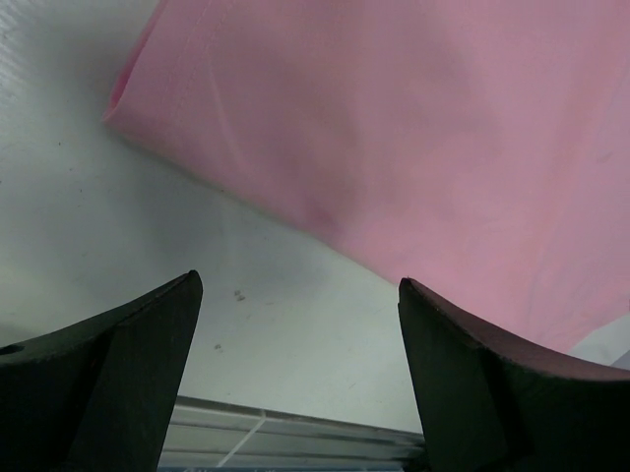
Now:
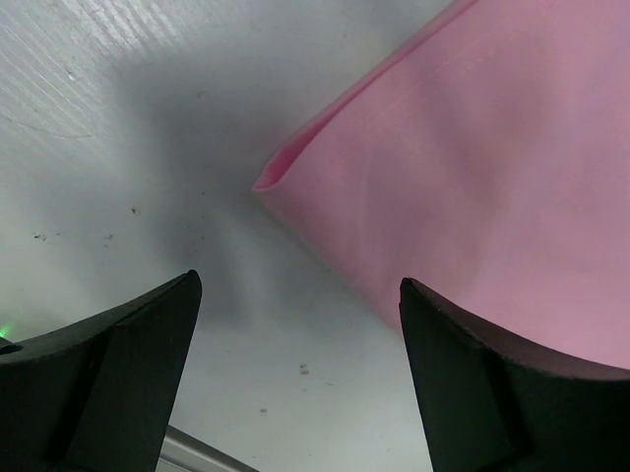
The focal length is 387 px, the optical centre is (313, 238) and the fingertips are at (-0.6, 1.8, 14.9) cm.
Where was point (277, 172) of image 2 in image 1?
[116, 97]
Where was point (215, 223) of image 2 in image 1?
[86, 172]
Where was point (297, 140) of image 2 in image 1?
[131, 58]
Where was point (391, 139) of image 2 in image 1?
[223, 34]
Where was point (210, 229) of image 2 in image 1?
[82, 180]
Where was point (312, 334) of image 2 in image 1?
[232, 259]
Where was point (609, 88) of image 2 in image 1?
out of view
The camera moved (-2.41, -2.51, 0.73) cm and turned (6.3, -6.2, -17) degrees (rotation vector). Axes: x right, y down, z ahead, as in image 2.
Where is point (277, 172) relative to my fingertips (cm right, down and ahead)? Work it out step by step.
In image 1: (116, 97)
Lens distortion: small
With the camera's turn undone = (116, 97) rotated by (-6.3, 6.2, 17) degrees = (211, 107)
Shift in x = 211 − 277 = -66 px
Pixels from centre = 211 − 313 = -102 px
Depth = (focal length × move right − pixels from centre × move ahead) / shift = (387 × (-2.41) − (-102) × 0.73) / (-66) = (-932.67 − (-74.46)) / (-66) = -858.21 / (-66) = 13.0 cm
Right of the camera = (x − centre x) × depth / focal length = (277 − 313) × 13.0 / 387 = -1.2 cm
Down from the camera = (y − centre y) × depth / focal length = (172 − 238) × 13.0 / 387 = -2.2 cm
From the fingertips = (right, down, depth) − fingertips = (-1.2, -2.2, 13.0) − (-0.6, 1.8, 14.9) = (-0.6, -4.0, -1.9) cm
Would closing now pinch that exact spot? no
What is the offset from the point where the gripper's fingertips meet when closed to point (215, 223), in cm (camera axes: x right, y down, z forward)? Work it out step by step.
In image 1: (86, 172)
Lens distortion: small
With the camera's turn undone = (86, 172) rotated by (-6.3, 6.2, 17) degrees = (163, 164)
Shift in y = 164 − 223 = -59 px
Pixels from centre = 164 − 238 = -74 px
Depth = (focal length × move down − pixels from centre × move ahead) / shift = (387 × (-2.51) − (-74) × 0.73) / (-59) = (-971.37 − (-54.02)) / (-59) = -917.35 / (-59) = 15.5 cm
Right of the camera = (x − centre x) × depth / focal length = (215 − 313) × 15.5 / 387 = -3.9 cm
Down from the camera = (y − centre y) × depth / focal length = (223 − 238) × 15.5 / 387 = -0.6 cm
From the fingertips = (right, down, depth) − fingertips = (-3.9, -0.6, 15.5) − (-0.6, 1.8, 14.9) = (-3.3, -2.4, 0.6) cm
Would closing now pinch that exact spot? no
